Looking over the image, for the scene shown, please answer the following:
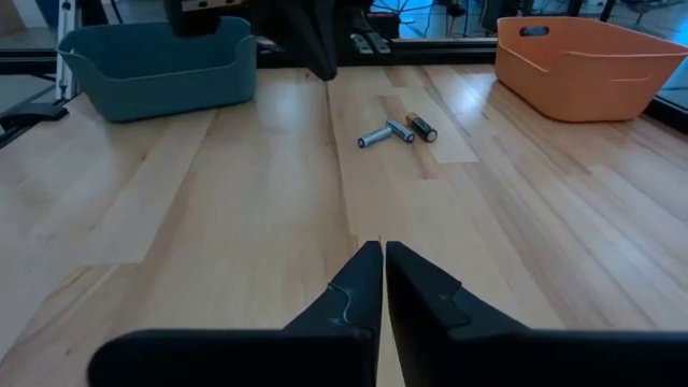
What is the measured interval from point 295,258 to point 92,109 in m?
0.373

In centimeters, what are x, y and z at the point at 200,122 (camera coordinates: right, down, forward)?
(-16.7, -8.4, 39.8)

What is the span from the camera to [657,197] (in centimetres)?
28.9

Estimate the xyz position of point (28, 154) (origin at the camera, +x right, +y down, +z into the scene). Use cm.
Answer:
(-31.0, -4.1, 33.7)

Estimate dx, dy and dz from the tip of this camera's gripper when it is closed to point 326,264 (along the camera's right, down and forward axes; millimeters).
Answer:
(-24, 26, 118)

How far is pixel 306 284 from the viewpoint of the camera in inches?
8.46

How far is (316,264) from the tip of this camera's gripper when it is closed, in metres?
0.124

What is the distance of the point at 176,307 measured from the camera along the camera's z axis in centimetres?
20.0

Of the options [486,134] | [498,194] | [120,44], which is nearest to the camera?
[498,194]

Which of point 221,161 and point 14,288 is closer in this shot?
point 14,288

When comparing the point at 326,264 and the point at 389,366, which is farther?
the point at 326,264

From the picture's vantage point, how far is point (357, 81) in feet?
1.691

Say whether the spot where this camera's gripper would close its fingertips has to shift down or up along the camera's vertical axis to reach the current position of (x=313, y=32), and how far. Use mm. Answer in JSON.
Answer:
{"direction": "up", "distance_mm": 144}

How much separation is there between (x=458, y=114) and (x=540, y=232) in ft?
0.684

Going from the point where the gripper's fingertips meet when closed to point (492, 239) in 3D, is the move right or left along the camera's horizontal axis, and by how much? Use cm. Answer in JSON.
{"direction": "right", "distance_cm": 9.3}

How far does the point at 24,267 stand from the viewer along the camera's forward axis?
223 millimetres

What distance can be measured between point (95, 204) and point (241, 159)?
0.122m

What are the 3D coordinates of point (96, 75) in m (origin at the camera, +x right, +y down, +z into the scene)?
(-0.257, -0.123, 0.354)

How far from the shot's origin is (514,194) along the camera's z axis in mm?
291

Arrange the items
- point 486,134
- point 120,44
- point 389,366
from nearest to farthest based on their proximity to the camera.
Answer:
point 389,366
point 486,134
point 120,44

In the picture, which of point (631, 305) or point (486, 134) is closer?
point (631, 305)

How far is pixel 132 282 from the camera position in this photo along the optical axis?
0.214 m

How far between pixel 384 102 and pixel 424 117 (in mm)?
62

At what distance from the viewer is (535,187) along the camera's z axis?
0.980 feet

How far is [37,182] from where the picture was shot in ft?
0.985

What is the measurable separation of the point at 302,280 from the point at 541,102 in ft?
1.187

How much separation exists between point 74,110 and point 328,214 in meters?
0.375
